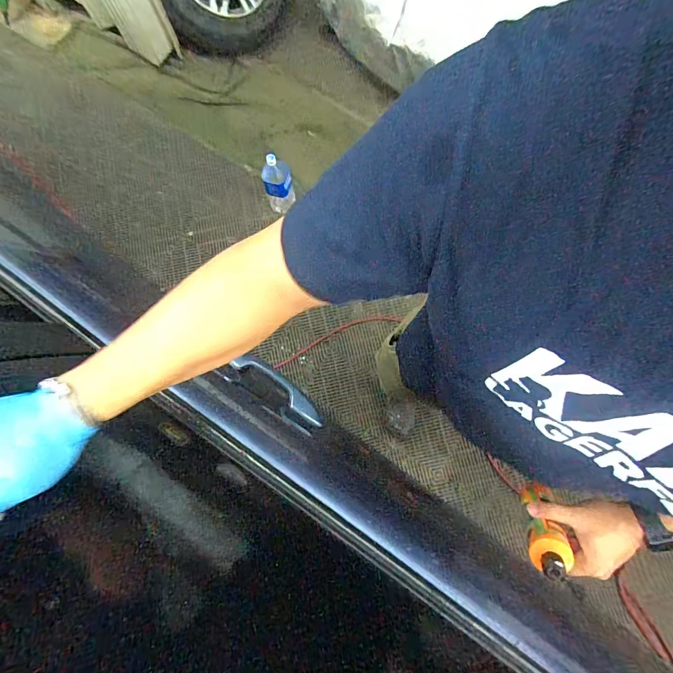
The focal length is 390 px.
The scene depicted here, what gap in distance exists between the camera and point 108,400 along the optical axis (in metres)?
0.36

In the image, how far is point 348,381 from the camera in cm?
156.4

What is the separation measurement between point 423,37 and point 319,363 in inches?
48.82

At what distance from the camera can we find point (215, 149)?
5.884 feet

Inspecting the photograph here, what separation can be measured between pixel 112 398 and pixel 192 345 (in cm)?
8.6

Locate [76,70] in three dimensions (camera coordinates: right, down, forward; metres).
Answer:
(-1.275, -1.307, 1.905)

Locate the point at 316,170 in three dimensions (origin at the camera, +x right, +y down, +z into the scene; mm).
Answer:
(-97, -807, 1888)

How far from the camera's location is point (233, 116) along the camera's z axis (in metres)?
1.83

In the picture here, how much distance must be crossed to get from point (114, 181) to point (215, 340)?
1.82 meters

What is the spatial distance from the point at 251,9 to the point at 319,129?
589 mm

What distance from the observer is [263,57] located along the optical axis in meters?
1.84

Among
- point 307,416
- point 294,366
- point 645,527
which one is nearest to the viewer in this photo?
point 645,527

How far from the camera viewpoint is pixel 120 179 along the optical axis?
183.7 cm

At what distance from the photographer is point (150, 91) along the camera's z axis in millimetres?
1822

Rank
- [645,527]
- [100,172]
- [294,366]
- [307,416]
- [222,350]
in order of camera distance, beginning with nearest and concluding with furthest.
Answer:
[222,350]
[645,527]
[307,416]
[294,366]
[100,172]

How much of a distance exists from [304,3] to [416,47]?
64.7 centimetres

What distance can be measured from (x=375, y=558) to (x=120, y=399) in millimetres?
392

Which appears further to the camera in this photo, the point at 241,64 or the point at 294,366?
the point at 241,64

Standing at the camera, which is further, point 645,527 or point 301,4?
point 301,4

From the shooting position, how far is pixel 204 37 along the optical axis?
180.4cm

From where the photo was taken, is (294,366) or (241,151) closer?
(294,366)

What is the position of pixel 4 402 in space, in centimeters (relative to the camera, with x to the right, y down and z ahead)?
(-30.2, 6.0, 35.3)

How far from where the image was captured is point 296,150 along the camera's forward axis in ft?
6.09
